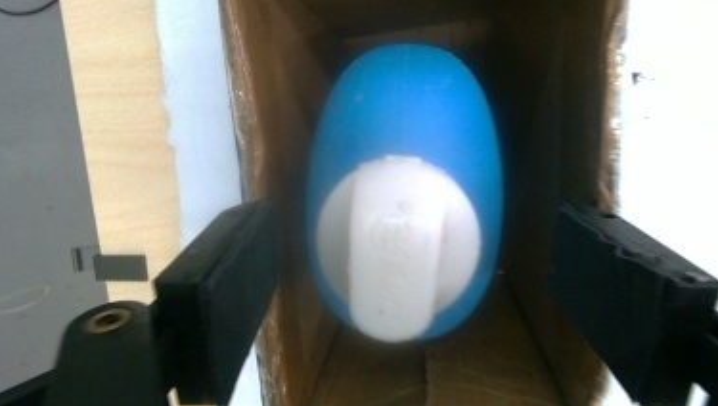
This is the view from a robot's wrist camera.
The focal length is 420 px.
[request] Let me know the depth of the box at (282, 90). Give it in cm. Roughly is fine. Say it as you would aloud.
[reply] fourteen centimetres
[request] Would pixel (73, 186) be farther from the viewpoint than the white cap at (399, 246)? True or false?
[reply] true
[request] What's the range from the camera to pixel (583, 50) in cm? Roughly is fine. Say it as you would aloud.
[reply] eleven centimetres
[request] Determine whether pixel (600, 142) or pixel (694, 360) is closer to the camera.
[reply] pixel (694, 360)
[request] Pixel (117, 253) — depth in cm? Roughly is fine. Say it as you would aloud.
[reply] thirty-three centimetres
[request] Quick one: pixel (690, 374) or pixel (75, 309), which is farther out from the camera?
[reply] pixel (75, 309)
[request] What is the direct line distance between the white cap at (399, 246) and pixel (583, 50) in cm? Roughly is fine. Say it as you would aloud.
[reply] nine centimetres
